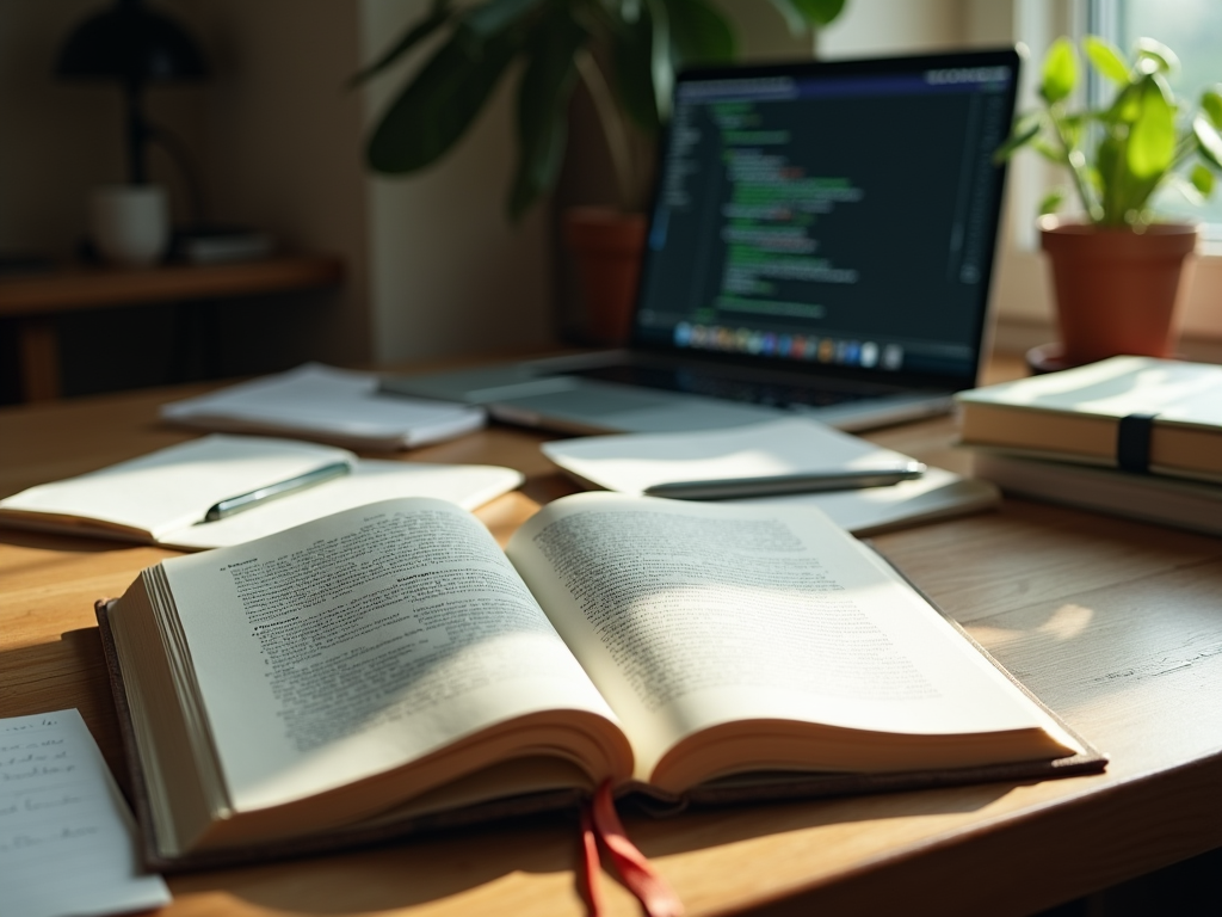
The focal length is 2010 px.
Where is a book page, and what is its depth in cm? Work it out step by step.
Location: (751, 622)
Endpoints: (508, 553), (1040, 714)
Size in the image = √((1040 - 508)² + (714 - 553)²) = 556 px
Actual size ≈ 19.2 cm
Depth = focal length · actual size / size in the image = 2010 · 19.2 / 556 = 69.4 cm
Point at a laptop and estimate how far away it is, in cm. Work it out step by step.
Location: (794, 254)
Endpoints: (510, 420), (1013, 108)
Size in the image = √((1013 - 510)² + (420 - 108)²) = 592 px
Actual size ≈ 34.2 cm
Depth = focal length · actual size / size in the image = 2010 · 34.2 / 592 = 116.1 cm
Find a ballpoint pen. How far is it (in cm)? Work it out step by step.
Location: (785, 485)
Endpoints: (642, 492), (923, 472)
Size in the image = √((923 - 642)² + (492 - 472)²) = 282 px
Actual size ≈ 12.6 cm
Depth = focal length · actual size / size in the image = 2010 · 12.6 / 282 = 89.8 cm
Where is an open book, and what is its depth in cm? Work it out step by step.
Location: (538, 670)
Endpoints: (119, 684), (1080, 744)
Size in the image = √((1080 - 119)² + (744 - 684)²) = 963 px
Actual size ≈ 31.5 cm
Depth = focal length · actual size / size in the image = 2010 · 31.5 / 963 = 65.7 cm
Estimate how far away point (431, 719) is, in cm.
62.0
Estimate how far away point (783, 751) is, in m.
0.631
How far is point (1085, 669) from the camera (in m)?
0.710
